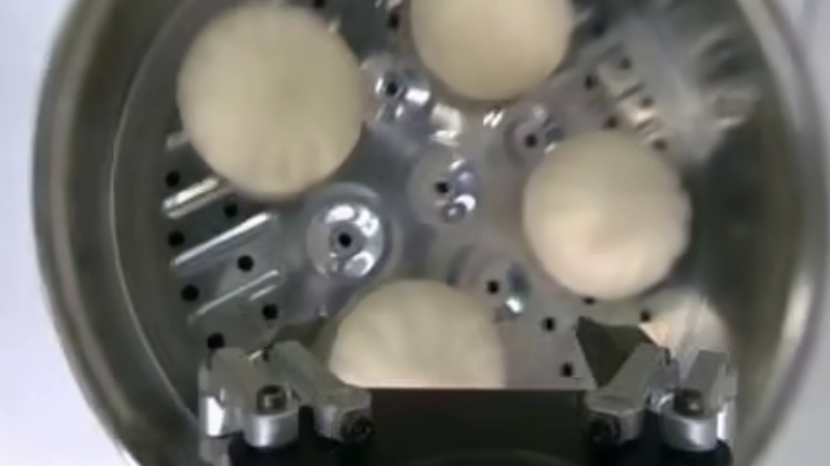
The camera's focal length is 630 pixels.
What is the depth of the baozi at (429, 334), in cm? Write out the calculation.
Physical size ≈ 6.7 cm
Edge pixels: (334, 334), (497, 334)
Size in the image = 497 - 334 = 163 px
Depth = focal length × physical size / size in the image = 630 × 6.7 / 163 = 25.9 cm
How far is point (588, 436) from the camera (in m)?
0.150
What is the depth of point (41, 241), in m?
0.188
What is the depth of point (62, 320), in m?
0.185
